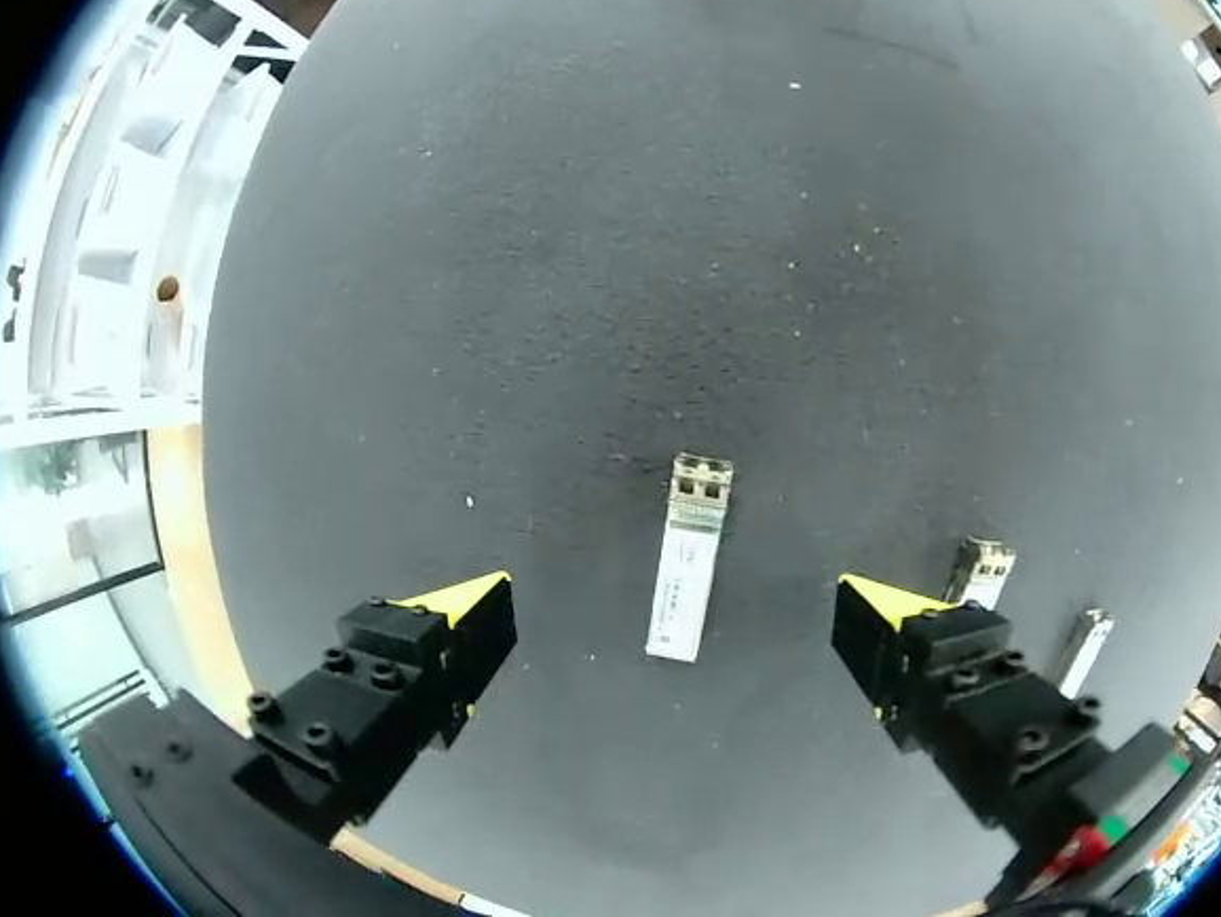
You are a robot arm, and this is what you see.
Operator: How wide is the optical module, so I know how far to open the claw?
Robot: 0.014 m
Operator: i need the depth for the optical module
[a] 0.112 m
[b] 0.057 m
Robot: a
